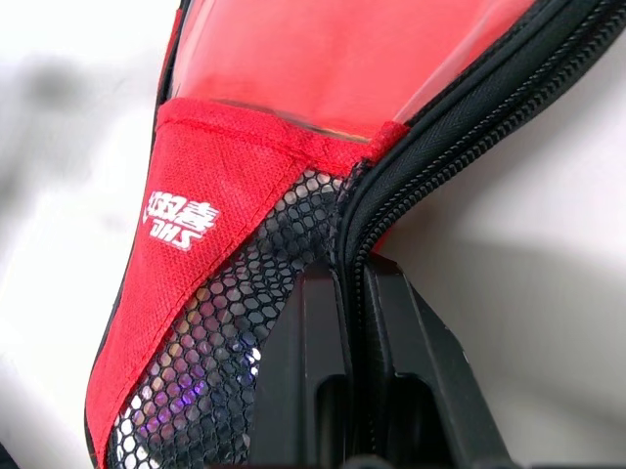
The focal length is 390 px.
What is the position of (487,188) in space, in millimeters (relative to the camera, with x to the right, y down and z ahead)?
(46, -12, 99)

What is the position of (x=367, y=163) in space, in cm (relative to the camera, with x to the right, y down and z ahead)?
(1.3, -1.6, 8.6)

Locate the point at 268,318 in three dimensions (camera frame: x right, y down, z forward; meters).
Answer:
(-0.010, 0.021, 0.096)

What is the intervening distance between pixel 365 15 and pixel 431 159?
53mm

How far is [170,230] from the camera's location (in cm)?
11.2

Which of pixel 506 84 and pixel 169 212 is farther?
pixel 169 212

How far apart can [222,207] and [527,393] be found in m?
0.09

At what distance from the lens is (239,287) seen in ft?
0.33

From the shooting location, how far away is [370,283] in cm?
7.7

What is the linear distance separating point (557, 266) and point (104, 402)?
12.9 cm

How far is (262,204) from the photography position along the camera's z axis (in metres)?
0.10

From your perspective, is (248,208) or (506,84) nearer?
(506,84)

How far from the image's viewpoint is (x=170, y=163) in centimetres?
11.8

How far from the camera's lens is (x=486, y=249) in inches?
3.84

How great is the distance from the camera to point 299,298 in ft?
0.24

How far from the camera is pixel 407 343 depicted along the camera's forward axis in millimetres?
65

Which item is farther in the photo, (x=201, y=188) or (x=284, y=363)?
(x=201, y=188)

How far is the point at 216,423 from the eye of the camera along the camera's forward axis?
0.09 metres

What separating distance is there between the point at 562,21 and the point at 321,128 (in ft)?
0.19

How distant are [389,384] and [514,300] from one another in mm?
50
